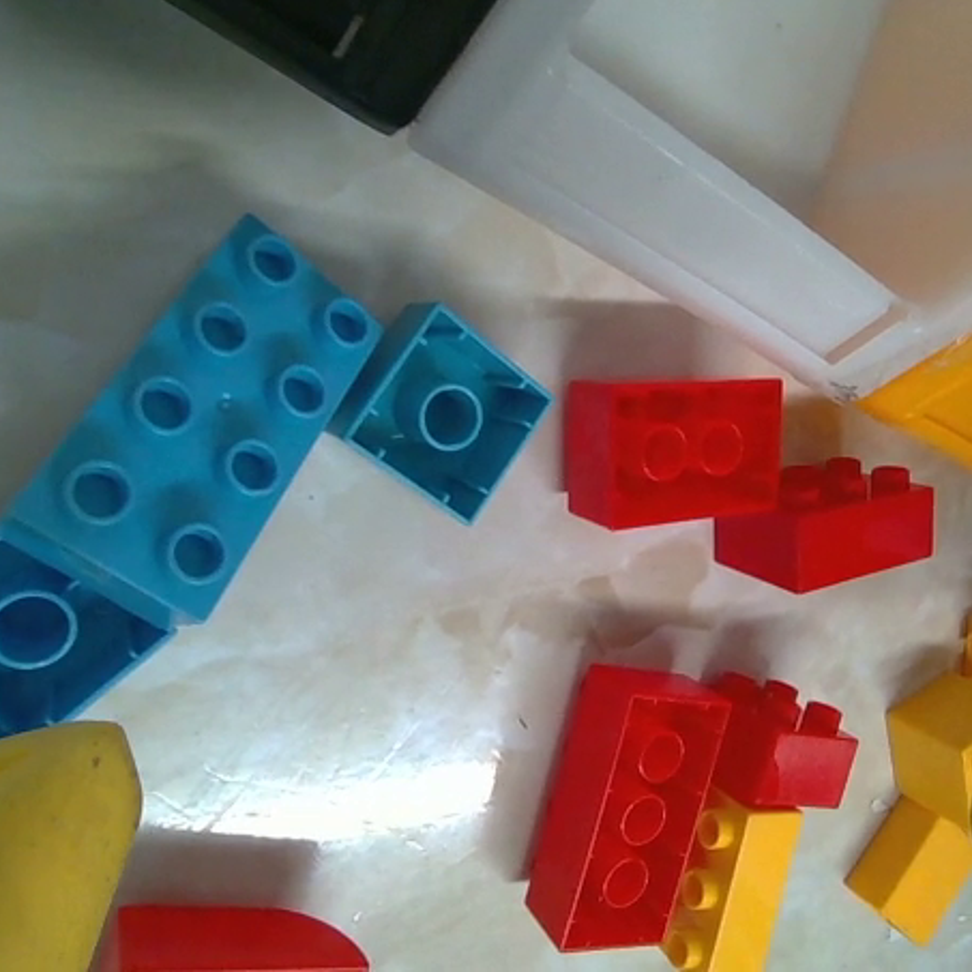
Query: Would shifting the red lego at 657,451 to the right, in the camera's view, reduce its clearance from the small blue brick at 438,408?
1. no
2. yes
Result: 1
Query: If you stood behind the lens, would the red lego at 657,451 be on your right compared to the small blue brick at 438,408?
1. yes
2. no
Result: 1
